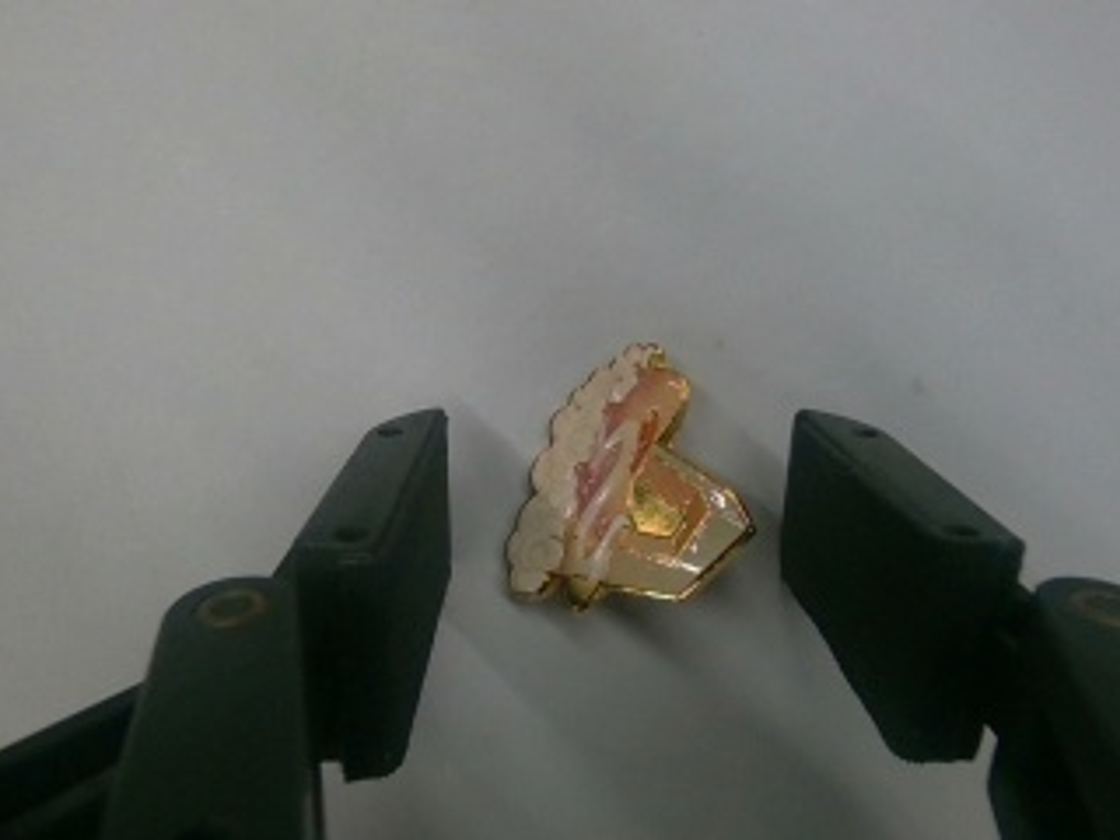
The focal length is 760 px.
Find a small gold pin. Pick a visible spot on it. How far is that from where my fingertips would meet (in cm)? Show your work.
Where the fingertips would meet: pixel (594, 478), depth ≈ 11.2 cm
Small gold pin: pixel (631, 526), depth ≈ 10.0 cm
Forward = object depth - fingertip depth = 10.0 - 11.2 = -1.2 cm
Right of the fingertips ≈ 0.4 cm
Down from the fingertips ≈ 0.5 cm
Total distance = √(forward² + right² + down²) = √((-1.2)² + 0.4² + 0.5²) = 1.4 cm
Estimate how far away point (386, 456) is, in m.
0.081
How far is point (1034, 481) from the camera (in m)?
0.109
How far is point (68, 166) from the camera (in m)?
0.114
